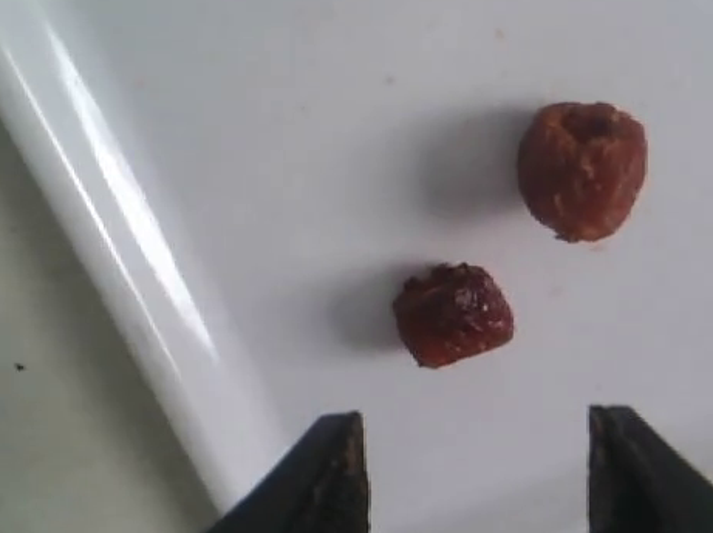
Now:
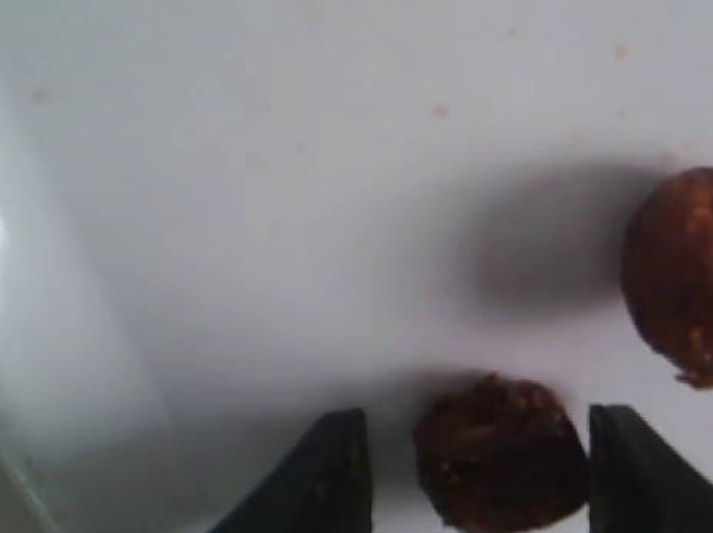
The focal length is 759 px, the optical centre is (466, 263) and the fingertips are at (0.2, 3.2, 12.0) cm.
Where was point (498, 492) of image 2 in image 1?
[449, 325]
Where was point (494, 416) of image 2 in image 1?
[443, 281]
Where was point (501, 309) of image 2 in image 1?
[444, 215]
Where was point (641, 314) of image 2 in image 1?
[530, 201]
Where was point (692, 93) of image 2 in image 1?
[549, 57]
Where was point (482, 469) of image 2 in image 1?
[438, 315]
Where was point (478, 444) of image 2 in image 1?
[433, 295]
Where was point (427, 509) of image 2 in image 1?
[406, 355]
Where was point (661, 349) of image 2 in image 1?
[544, 221]
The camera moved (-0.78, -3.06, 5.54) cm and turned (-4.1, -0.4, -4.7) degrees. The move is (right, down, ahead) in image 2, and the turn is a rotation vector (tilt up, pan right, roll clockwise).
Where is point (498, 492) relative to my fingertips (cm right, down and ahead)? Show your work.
In image 1: (449, 325)
Lens distortion: small
Without the rotation = (449, 325) rotated by (4.1, 0.4, 4.7) degrees = (452, 269)
Shift in y = 269 - 492 = -223 px
Pixels from centre = 269 - 263 = 6 px
Depth = (focal length * move down - pixels from centre * move ahead) / shift = (759 * (-3.06) - 6 * 5.54) / (-223) = (-2322.54 - 33.24) / (-223) = -2355.78 / (-223) = 10.6 cm
Right of the camera = (x - centre x) * depth / focal length = (498 - 466) * 10.6 / 759 = 0.4 cm
Down from the camera = (y - centre y) * depth / focal length = (492 - 263) * 10.6 / 759 = 3.2 cm
Offset = (right, down, depth) - fingertips = (0.4, 3.2, 10.6) - (0.2, 3.2, 12.0) = (0.2, 0.0, -1.4) cm
Is that point where the fingertips would close? yes
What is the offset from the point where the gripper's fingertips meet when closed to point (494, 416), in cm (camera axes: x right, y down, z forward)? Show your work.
In image 1: (443, 281)
Lens distortion: small
Without the rotation = (443, 281) rotated by (4.1, 0.4, 4.7) degrees = (449, 225)
Shift in y = 225 - 416 = -191 px
Pixels from centre = 225 - 263 = -38 px
Depth = (focal length * move down - pixels from centre * move ahead) / shift = (759 * (-3.06) - (-38) * 5.54) / (-191) = (-2322.54 - (-210.52)) / (-191) = -2112.02 / (-191) = 11.1 cm
Right of the camera = (x - centre x) * depth / focal length = (494 - 466) * 11.1 / 759 = 0.4 cm
Down from the camera = (y - centre y) * depth / focal length = (416 - 263) * 11.1 / 759 = 2.2 cm
Offset = (right, down, depth) - fingertips = (0.4, 2.2, 11.1) - (0.2, 3.2, 12.0) = (0.2, -1.0, -0.9) cm
Is that point where the fingertips would close? maybe
